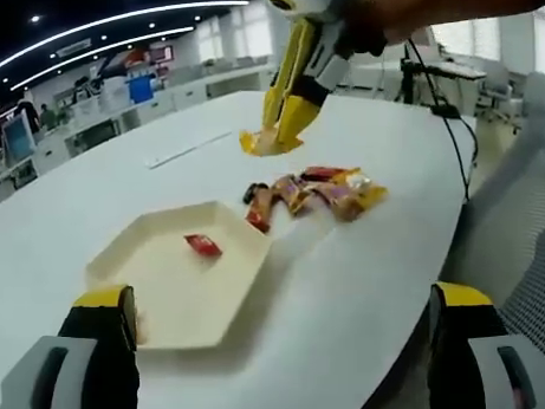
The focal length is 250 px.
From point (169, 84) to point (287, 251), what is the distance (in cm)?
406.0

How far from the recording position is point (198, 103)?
8.054 feet

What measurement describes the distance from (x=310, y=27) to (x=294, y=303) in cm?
26.2

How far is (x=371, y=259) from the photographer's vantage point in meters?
0.244

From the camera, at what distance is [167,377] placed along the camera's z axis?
159mm

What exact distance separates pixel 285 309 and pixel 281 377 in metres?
0.067

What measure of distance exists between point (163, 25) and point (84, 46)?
7.156ft

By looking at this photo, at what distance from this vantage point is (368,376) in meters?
0.146

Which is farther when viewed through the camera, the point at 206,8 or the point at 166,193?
the point at 206,8

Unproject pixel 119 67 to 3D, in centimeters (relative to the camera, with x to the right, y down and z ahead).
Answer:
(-375.8, -320.8, 455.3)

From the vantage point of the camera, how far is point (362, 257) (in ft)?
0.815

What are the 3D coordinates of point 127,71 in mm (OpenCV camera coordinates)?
(-3499, -3060, 4565)

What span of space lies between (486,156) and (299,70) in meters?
2.581

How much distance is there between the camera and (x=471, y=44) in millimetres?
2476

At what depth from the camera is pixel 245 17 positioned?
4609 millimetres

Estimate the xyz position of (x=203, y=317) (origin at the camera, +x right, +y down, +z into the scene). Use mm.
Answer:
(-63, 105, 207)

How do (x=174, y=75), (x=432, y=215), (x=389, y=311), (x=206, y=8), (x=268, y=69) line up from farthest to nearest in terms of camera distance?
(x=206, y=8) → (x=174, y=75) → (x=268, y=69) → (x=432, y=215) → (x=389, y=311)

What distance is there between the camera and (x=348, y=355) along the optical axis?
0.165m

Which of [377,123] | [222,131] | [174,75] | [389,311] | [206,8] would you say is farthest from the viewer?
[206,8]

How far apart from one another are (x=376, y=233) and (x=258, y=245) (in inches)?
5.39

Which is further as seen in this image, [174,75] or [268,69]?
[174,75]

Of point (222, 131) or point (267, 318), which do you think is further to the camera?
point (222, 131)

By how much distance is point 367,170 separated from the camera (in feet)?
1.292
